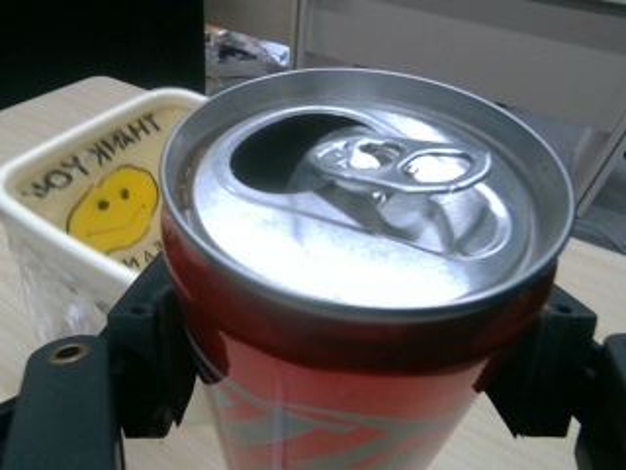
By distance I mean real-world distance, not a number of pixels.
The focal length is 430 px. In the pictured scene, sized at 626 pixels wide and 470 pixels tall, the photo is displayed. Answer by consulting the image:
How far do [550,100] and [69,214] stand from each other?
1533 mm

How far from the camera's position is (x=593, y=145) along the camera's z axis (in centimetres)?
151.4

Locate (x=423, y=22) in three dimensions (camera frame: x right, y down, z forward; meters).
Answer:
(0.371, -0.718, 1.453)

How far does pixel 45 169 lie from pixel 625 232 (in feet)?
5.900

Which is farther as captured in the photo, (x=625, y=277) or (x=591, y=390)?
(x=625, y=277)

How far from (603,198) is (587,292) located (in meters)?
1.547

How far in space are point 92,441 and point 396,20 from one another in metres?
1.664

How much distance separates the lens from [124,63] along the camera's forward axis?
1176mm

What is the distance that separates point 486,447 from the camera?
0.293 metres

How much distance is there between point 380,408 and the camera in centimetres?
6.9

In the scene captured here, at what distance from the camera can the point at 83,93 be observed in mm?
610

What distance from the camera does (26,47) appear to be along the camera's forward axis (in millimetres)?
899

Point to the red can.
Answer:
(364, 294)

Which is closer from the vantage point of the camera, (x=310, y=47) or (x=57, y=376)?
(x=57, y=376)

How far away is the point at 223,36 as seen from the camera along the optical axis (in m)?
2.402

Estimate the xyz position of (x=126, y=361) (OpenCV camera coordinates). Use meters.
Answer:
(-0.032, 0.021, 0.070)

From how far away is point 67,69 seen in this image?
3.322 ft

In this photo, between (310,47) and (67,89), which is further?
(310,47)
